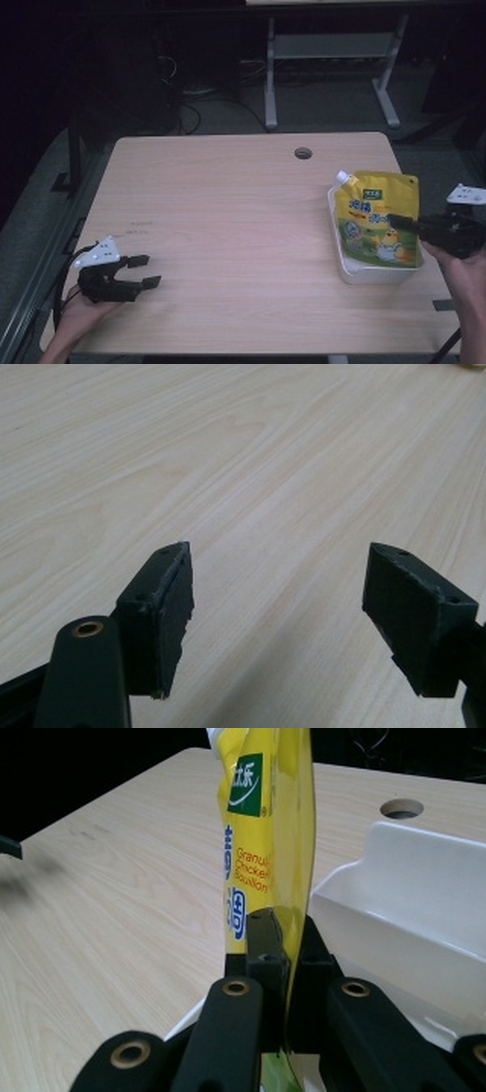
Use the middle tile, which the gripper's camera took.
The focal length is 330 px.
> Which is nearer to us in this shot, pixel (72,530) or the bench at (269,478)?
Measured from the camera, the closer of pixel (72,530) and the bench at (269,478) is pixel (72,530).
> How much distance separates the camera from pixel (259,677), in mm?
Pixel (259,677) lies at roughly 138 millimetres from the camera.
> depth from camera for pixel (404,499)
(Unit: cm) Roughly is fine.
Pixel (404,499) lies at roughly 21 centimetres from the camera.
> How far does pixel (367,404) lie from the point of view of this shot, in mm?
The distance from the camera to pixel (367,404) is 279 millimetres.
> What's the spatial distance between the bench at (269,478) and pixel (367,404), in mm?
The distance of the bench at (269,478) from pixel (367,404) is about 137 millimetres.
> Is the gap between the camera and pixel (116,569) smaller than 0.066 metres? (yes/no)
no
